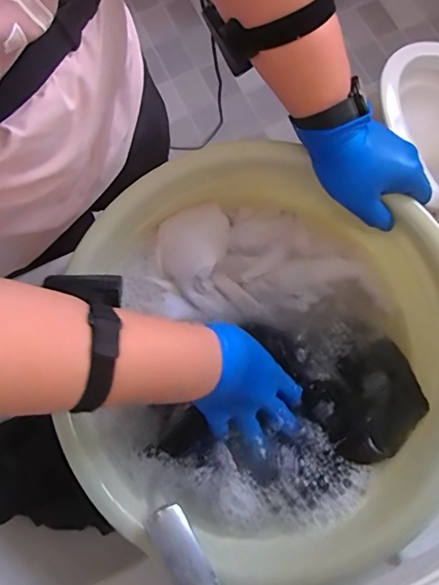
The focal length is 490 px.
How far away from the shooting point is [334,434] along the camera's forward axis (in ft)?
1.822

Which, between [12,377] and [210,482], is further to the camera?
[210,482]

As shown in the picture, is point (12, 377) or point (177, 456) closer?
point (12, 377)

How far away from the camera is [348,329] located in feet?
1.878

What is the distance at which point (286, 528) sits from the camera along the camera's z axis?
0.539 meters

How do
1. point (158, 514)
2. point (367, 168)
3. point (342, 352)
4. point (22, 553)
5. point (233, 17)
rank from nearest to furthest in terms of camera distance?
point (233, 17) → point (367, 168) → point (158, 514) → point (342, 352) → point (22, 553)

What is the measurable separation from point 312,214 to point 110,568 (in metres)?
0.518

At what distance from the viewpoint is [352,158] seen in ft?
1.478

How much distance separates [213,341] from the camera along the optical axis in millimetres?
453

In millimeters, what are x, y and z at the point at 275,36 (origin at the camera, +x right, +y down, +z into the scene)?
(47, -214, 386)

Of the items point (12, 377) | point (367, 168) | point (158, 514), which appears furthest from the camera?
point (158, 514)

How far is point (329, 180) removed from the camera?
1.540 ft

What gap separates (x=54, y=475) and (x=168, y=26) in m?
1.617

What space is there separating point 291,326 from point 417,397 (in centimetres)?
15.0

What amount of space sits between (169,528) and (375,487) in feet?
0.692

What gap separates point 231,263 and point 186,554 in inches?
11.56

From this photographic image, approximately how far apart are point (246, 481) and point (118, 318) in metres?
0.247

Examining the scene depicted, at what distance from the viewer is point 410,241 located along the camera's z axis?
1.673 ft

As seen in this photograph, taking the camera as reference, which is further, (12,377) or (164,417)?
(164,417)

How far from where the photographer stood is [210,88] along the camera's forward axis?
1.664 metres

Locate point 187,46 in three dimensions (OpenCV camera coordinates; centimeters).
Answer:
(-11.6, -91.4, 171.3)

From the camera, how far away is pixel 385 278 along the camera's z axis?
58.0cm

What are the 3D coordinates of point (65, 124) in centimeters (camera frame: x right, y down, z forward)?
(-12.3, -13.4, 37.4)
